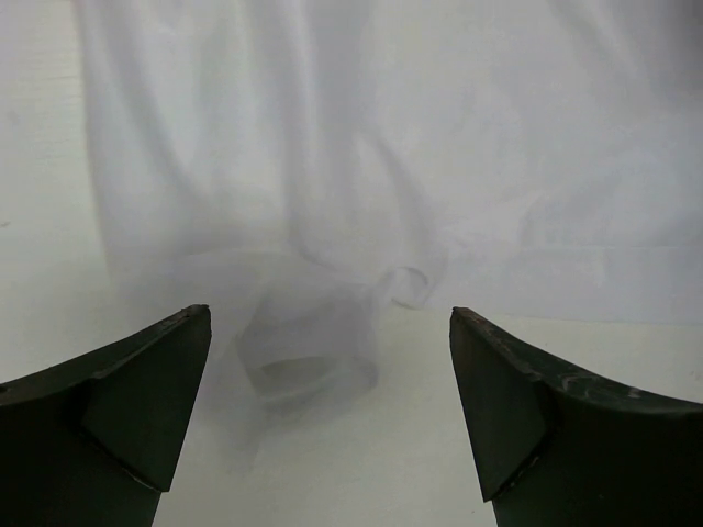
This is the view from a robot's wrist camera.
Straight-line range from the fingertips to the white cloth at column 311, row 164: 0.115 m.
